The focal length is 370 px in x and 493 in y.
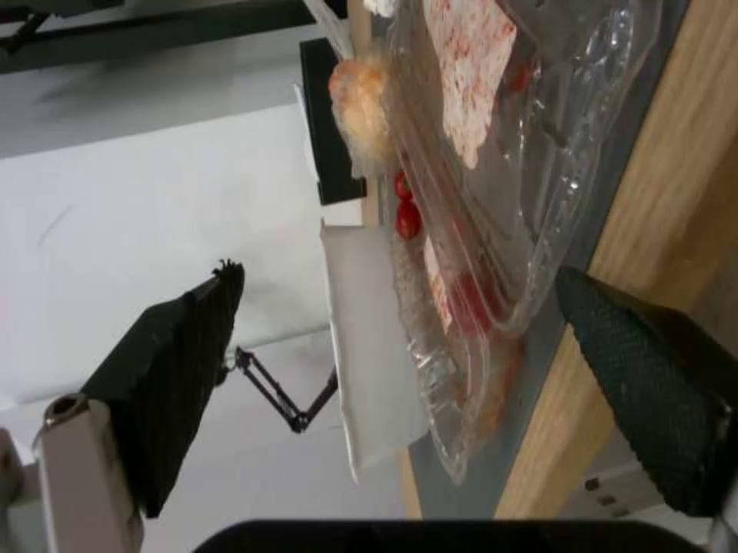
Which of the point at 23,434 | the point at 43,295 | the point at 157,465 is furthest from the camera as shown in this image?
the point at 23,434

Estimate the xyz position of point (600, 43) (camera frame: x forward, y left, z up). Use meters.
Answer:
(0.108, -0.066, 0.051)

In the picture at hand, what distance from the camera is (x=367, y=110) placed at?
0.34 meters

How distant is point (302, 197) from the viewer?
2.929ft

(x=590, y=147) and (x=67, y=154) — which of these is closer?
(x=590, y=147)

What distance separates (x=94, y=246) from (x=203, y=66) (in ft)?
1.30

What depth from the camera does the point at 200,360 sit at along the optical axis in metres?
0.10

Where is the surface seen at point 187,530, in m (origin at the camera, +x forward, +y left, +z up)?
(1.126, 0.556, -0.580)

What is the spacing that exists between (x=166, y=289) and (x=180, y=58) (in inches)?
16.72

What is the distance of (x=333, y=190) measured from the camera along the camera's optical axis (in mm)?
730

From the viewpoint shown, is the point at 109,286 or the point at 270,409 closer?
the point at 109,286

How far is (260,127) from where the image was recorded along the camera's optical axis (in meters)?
0.79

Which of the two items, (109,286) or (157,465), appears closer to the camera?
(157,465)

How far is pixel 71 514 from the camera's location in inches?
2.33

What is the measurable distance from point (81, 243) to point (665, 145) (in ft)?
3.35

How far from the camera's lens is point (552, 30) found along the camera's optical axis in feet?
0.41

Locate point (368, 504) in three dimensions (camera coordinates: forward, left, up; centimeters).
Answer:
(113.0, 0.8, -52.0)

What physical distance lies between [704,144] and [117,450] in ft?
0.44

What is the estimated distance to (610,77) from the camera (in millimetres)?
106

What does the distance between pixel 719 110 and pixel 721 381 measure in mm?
42

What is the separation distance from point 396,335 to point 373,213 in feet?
1.24

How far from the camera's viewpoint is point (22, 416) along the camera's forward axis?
3.455 ft

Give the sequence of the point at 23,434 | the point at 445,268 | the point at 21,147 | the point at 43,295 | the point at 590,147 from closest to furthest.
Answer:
the point at 590,147, the point at 445,268, the point at 21,147, the point at 43,295, the point at 23,434
